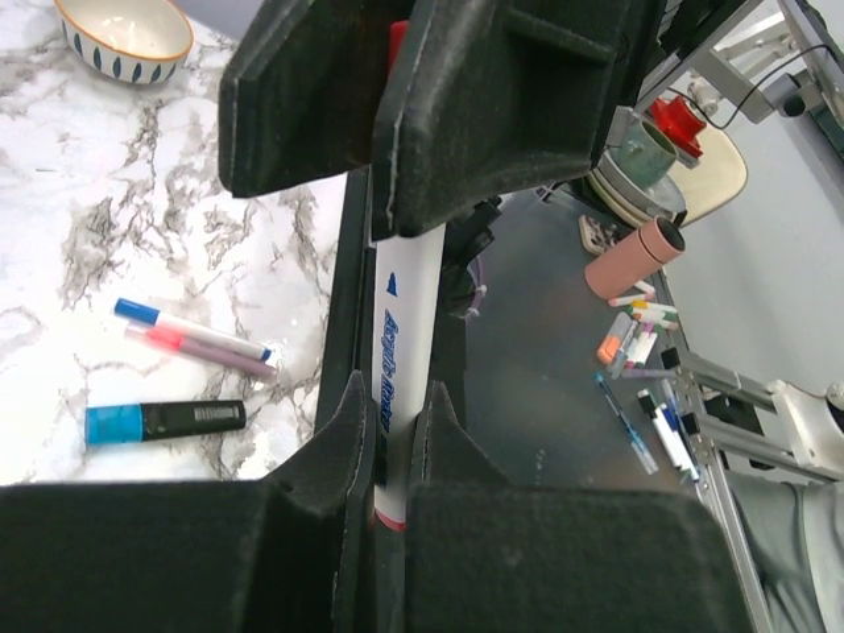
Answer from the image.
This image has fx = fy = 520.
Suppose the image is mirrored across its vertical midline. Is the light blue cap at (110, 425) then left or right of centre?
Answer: Right
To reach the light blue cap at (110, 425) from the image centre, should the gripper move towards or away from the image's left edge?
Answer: Towards
